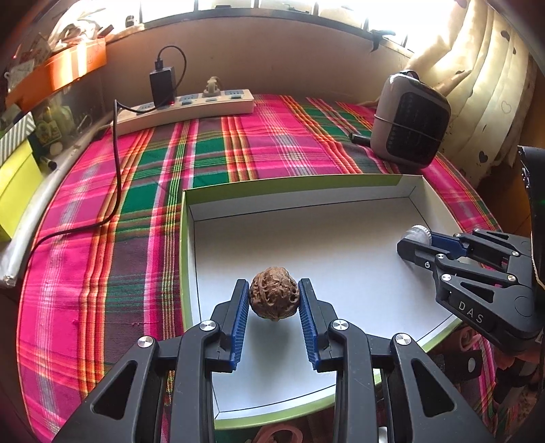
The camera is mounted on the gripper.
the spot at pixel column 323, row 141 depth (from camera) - 0.270 meters
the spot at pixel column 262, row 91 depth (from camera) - 0.431 meters
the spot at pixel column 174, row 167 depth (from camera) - 0.209 meters
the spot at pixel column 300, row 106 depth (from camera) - 0.360 meters
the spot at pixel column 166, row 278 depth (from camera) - 0.135 meters
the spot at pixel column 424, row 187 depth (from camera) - 0.184 meters
